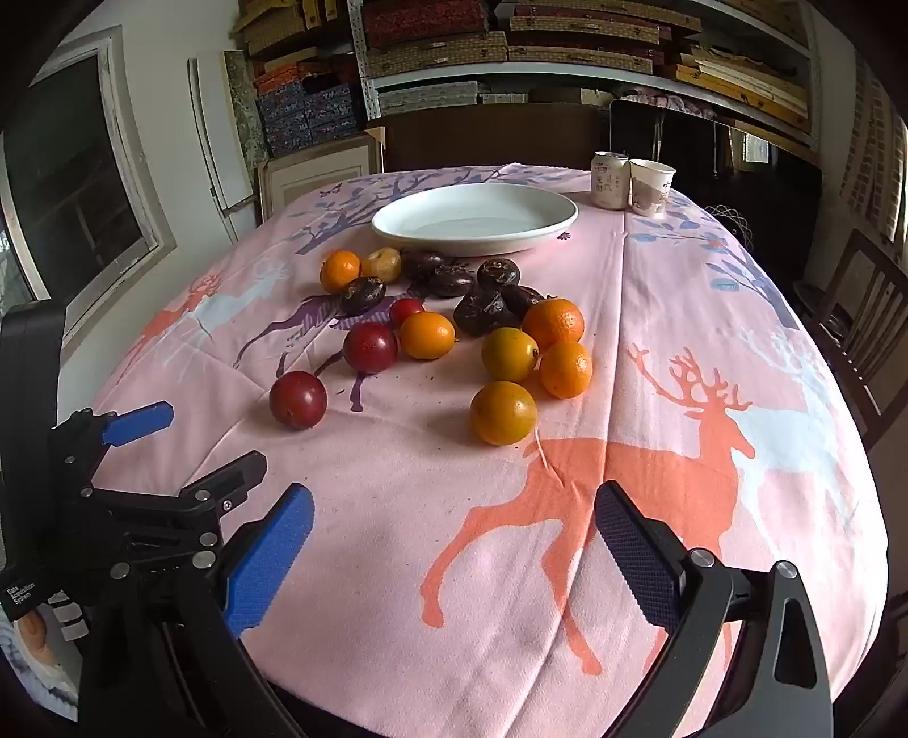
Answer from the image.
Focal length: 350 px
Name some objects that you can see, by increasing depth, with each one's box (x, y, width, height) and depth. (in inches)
orange fruit: [470, 381, 67, 65], 7.3 in
orange fruit: [540, 341, 53, 58], 8.1 in
orange fruit: [481, 327, 58, 55], 8.6 in
orange fruit: [522, 298, 63, 53], 8.9 in
orange fruit: [400, 312, 55, 48], 9.7 in
dark brown fruit: [453, 289, 57, 48], 10.2 in
dark brown fruit: [501, 284, 44, 36], 10.4 in
dark brown fruit: [428, 264, 47, 34], 12.0 in
dark brown fruit: [476, 258, 44, 32], 12.1 in
dark brown fruit: [340, 277, 46, 40], 12.1 in
orange fruit: [320, 250, 40, 43], 12.7 in
dark brown fruit: [401, 251, 47, 29], 12.7 in
paper cup: [630, 159, 46, 60], 15.1 in
white plate: [372, 182, 206, 75], 17.1 in

